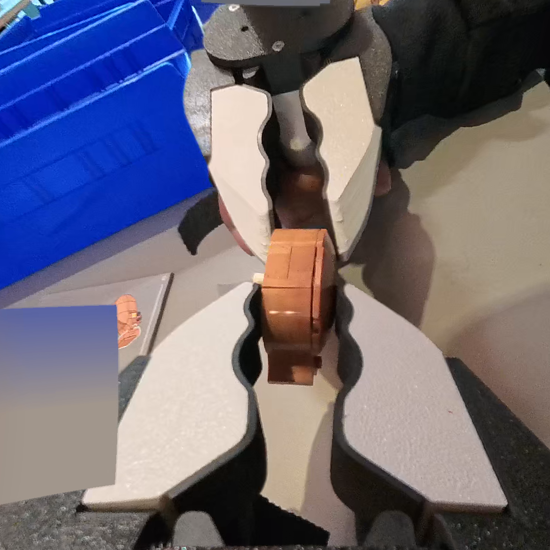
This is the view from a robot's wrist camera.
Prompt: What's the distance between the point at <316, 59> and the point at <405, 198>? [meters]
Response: 0.120

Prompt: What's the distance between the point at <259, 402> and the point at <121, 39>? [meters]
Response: 0.431

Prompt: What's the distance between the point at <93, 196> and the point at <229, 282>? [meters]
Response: 0.147

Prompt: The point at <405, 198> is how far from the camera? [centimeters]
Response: 27.1

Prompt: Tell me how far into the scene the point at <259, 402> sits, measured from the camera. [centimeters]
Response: 20.5

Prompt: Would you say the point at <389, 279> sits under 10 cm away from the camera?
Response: no

